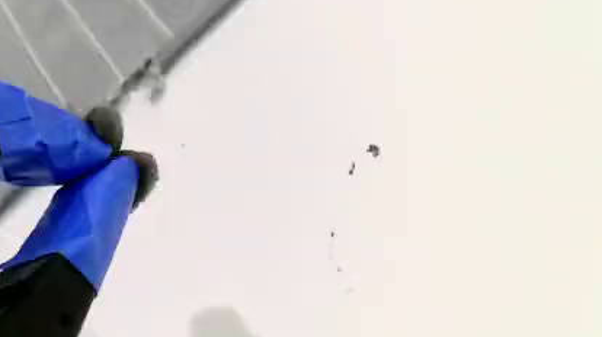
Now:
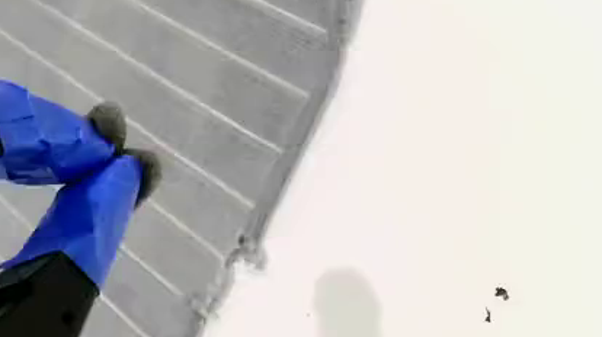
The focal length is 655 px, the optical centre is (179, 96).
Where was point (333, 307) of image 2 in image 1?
[209, 141]
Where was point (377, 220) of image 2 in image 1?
[286, 68]
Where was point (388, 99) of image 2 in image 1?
out of view
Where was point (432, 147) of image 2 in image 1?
[368, 9]
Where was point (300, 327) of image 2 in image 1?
[169, 155]
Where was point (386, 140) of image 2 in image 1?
out of view
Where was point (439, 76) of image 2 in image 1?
out of view
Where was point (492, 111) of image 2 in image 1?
out of view
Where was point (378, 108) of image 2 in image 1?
out of view
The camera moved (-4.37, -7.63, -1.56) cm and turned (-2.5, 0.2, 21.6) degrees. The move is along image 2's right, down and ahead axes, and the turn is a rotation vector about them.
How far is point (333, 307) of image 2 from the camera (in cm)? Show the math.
Match in image 1: (209, 141)
Lens distortion: small
Corrected for the turn = (209, 141) rotated by (2.5, -0.2, -21.6) degrees = (216, 99)
Shift in y = 99 - 307 = -208 px
Pixels from centre = 99 - 96 = 3 px
Depth = (focal length × move down - pixels from centre × move ahead) / shift = (655 × (-7.63) - 3 × (-1.56)) / (-208) = (-4997.65 - (-4.68)) / (-208) = -4992.97 / (-208) = 24.0 cm
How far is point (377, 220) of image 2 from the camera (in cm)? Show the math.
Match in image 1: (286, 68)
Lens distortion: small
Corrected for the turn = (286, 68) rotated by (2.5, -0.2, -21.6) degrees = (261, 3)
Shift in y = 3 - 220 = -217 px
Pixels from centre = 3 - 96 = -93 px
Depth = (focal length × move down - pixels from centre × move ahead) / shift = (655 × (-7.63) - (-93) × (-1.56)) / (-217) = (-4997.65 - 145.08) / (-217) = -5142.73 / (-217) = 23.7 cm
